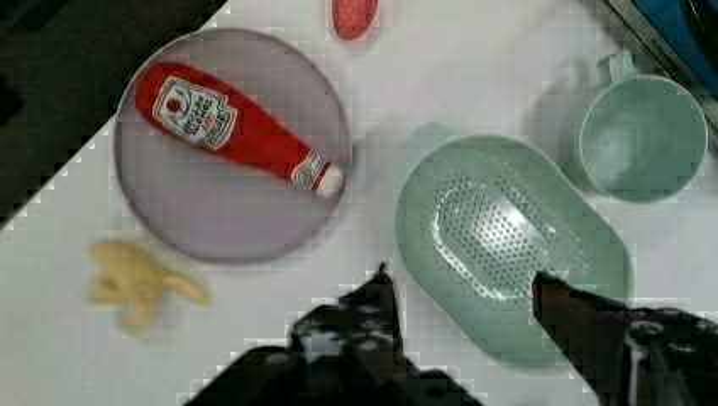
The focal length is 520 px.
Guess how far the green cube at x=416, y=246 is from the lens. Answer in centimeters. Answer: not in view
